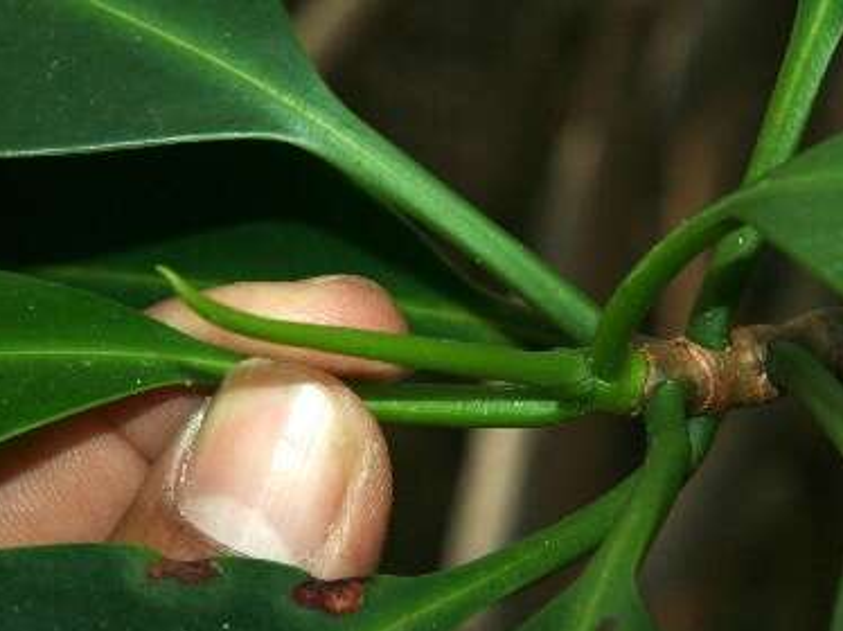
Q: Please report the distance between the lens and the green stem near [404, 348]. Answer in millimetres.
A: 221 mm
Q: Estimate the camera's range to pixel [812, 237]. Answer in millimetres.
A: 193 mm
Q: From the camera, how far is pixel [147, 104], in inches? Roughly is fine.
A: 10 in
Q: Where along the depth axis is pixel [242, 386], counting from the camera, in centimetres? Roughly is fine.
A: 25 cm
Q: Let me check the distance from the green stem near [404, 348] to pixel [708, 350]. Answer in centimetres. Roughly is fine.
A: 4 cm
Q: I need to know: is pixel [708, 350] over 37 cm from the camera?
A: no
